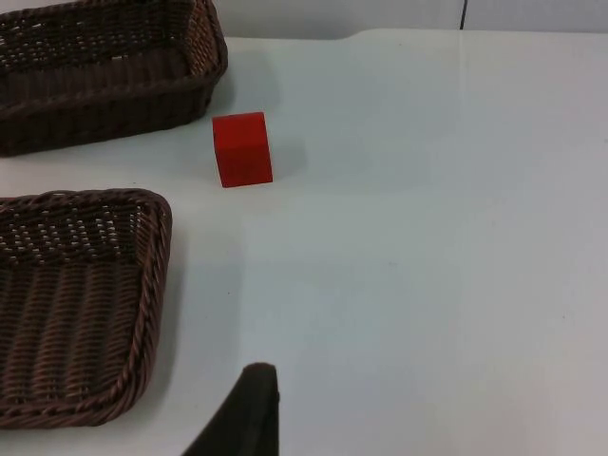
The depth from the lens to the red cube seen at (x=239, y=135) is 53cm.
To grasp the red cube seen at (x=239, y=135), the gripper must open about 5cm.
